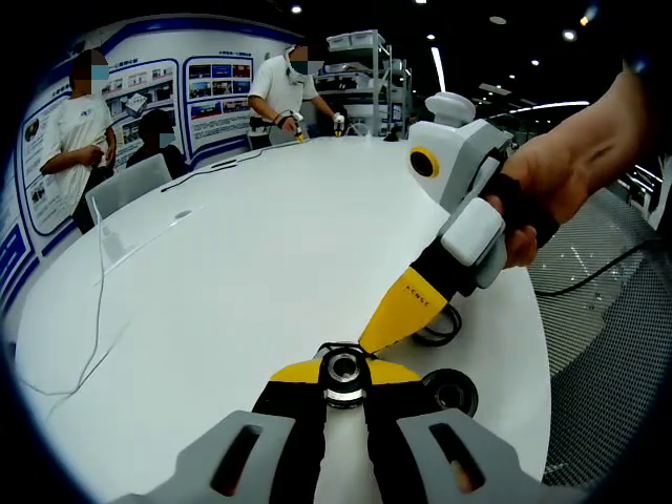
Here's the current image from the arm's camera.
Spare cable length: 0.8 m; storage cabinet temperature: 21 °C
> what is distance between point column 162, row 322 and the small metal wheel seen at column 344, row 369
184 millimeters
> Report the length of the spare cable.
The spare cable is 0.8 m long.
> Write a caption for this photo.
Yellow-tipped grippers handle a small ring-shaped metal part while people work and watch in the background.
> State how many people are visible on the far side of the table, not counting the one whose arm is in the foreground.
There are three people on the far side of the table.
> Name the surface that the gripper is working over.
A white tabletop
